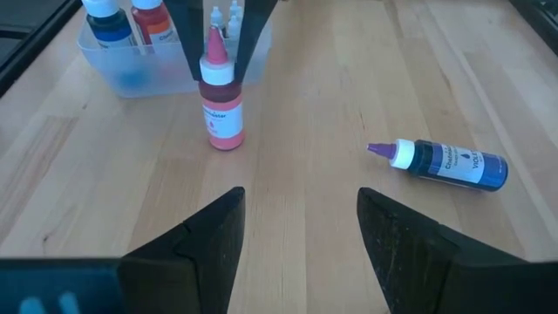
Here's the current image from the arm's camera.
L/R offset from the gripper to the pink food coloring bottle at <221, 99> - 0.06 m left
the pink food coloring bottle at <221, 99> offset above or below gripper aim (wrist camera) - 0.02 m up
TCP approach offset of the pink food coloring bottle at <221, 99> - 0.14 m
